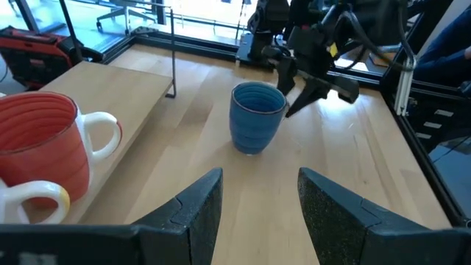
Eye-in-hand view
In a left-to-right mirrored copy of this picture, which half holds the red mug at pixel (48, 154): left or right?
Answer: right
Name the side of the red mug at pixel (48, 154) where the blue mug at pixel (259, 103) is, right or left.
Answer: right
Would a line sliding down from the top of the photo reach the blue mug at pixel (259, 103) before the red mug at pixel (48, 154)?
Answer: yes
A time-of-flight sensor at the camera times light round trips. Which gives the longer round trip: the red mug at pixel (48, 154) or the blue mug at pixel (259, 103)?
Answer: the blue mug
